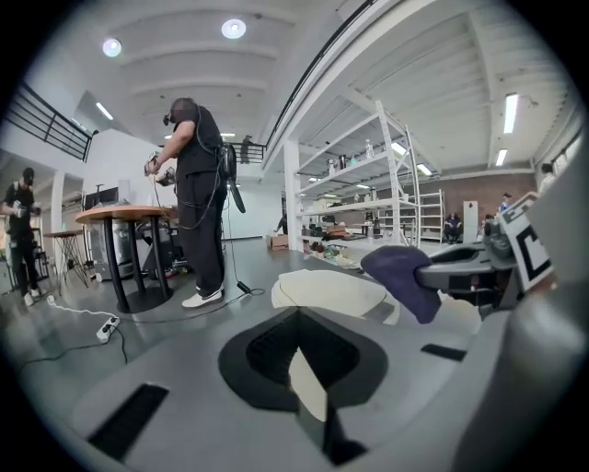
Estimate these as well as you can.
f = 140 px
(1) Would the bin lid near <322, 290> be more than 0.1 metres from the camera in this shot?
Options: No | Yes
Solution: Yes
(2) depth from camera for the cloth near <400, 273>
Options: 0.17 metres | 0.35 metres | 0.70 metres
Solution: 0.17 metres
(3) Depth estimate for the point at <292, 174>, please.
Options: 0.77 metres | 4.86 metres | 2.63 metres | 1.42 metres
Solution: 2.63 metres
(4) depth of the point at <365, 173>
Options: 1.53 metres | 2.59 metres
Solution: 1.53 metres
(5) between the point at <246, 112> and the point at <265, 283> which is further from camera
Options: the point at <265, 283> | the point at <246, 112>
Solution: the point at <246, 112>
